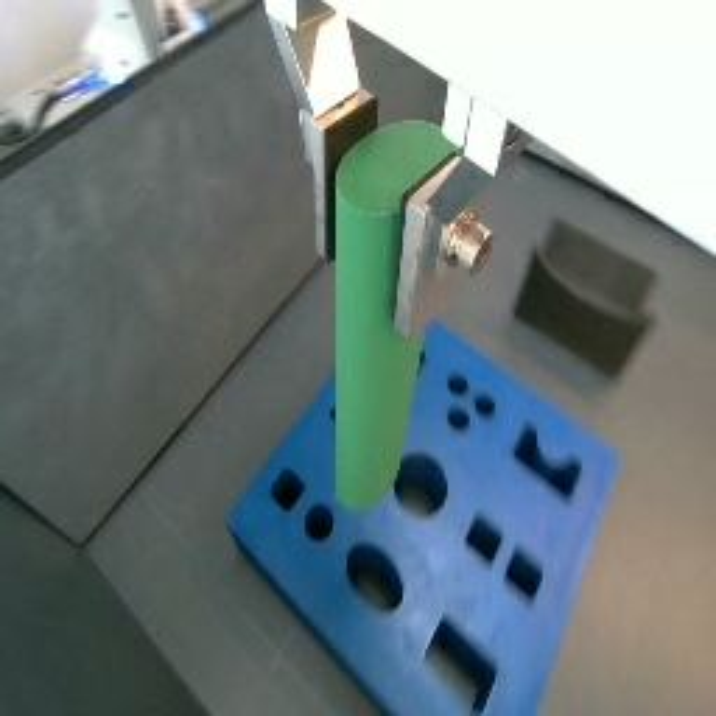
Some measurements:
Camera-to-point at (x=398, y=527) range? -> The camera is 13.1 inches from the point at (x=398, y=527).
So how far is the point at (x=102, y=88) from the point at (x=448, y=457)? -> Around 23.4 inches.
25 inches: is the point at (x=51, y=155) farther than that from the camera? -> No.
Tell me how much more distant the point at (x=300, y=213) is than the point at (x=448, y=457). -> Approximately 5.9 inches.
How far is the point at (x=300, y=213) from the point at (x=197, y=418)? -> Roughly 8.2 inches.
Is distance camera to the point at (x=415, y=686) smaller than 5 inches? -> No.
